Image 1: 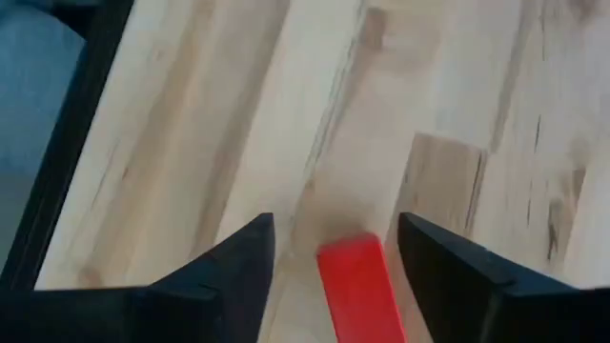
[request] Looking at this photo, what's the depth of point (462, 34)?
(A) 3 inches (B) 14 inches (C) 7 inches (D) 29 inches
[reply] (C)
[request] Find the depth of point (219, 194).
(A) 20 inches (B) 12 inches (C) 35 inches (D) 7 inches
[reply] (D)
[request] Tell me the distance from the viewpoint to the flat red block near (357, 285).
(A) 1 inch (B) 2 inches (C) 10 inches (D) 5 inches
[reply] (D)
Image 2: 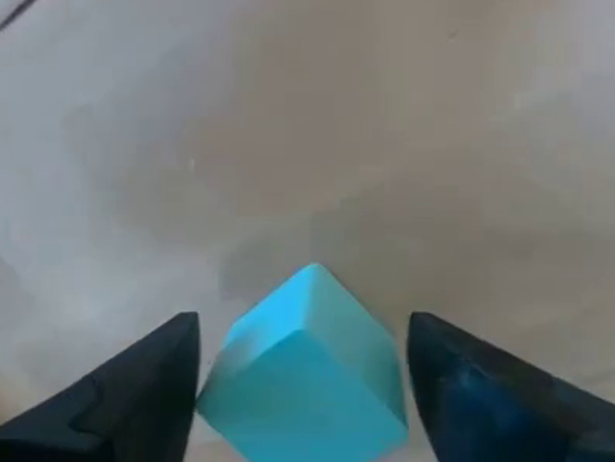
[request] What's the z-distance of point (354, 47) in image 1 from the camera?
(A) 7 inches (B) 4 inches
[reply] (A)
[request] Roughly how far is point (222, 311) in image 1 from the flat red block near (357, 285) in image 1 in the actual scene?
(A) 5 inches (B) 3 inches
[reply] (B)
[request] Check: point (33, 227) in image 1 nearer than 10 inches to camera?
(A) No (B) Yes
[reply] (B)
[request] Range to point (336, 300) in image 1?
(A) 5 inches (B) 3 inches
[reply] (A)
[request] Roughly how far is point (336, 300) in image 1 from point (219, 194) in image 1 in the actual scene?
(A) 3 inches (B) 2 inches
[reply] (A)
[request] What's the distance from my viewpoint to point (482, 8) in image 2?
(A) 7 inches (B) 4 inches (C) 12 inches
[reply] (B)
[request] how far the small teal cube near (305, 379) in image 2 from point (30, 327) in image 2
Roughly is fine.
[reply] 3 inches
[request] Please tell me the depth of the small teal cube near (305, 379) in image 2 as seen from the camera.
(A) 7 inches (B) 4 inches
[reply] (B)
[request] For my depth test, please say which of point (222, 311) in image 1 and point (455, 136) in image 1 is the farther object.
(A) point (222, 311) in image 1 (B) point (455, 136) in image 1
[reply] (B)
